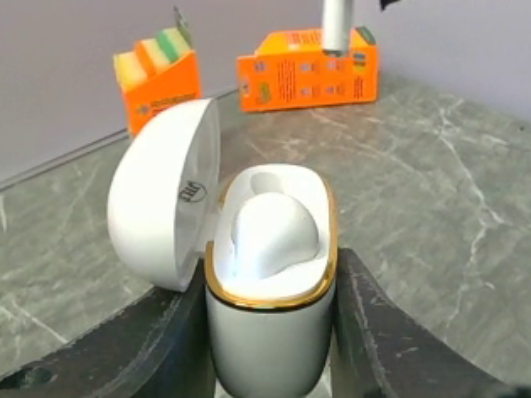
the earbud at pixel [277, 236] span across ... 1.5 centimetres
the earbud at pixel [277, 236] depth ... 10.9 centimetres
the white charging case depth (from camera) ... 10.3 centimetres
